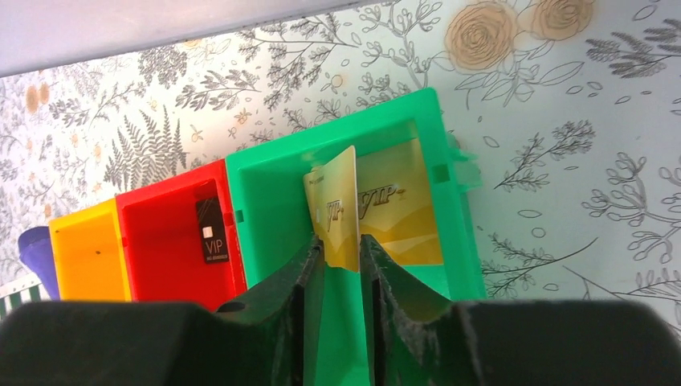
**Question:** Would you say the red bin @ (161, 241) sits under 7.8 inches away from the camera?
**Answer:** no

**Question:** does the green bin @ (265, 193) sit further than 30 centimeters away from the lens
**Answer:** no

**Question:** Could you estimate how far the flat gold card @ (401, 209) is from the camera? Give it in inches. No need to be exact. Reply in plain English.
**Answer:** The camera sees the flat gold card @ (401, 209) at a depth of 8 inches.

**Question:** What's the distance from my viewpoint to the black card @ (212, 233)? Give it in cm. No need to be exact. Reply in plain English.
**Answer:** The z-distance from the camera to the black card @ (212, 233) is 28 centimeters.

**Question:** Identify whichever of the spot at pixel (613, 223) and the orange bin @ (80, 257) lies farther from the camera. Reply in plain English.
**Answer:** Comparing how far the spot at pixel (613, 223) and the orange bin @ (80, 257) are from the camera, the farther is the orange bin @ (80, 257).

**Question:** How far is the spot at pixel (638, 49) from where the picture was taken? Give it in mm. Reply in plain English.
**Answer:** From where the picture was taken, the spot at pixel (638, 49) is about 164 millimeters away.

